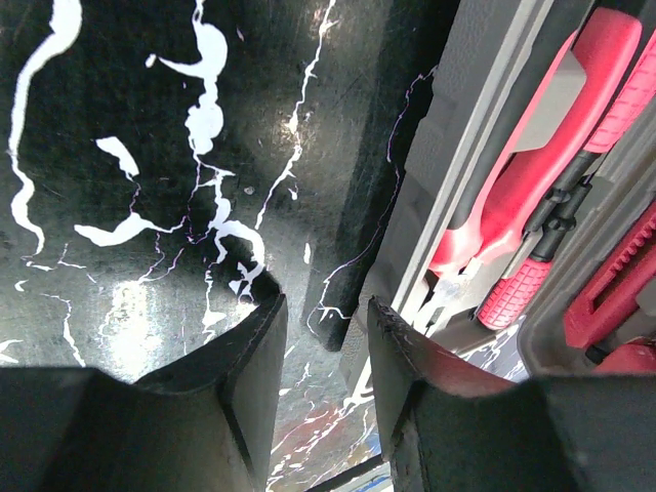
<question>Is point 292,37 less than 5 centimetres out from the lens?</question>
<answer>no</answer>
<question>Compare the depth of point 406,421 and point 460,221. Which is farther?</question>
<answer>point 460,221</answer>
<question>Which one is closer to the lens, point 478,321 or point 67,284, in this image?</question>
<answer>point 67,284</answer>
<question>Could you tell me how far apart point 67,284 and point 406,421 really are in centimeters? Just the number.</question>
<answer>8.9</answer>
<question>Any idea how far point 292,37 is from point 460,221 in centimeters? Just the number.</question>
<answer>7.5</answer>
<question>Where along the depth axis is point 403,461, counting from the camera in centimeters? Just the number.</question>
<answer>7.8</answer>
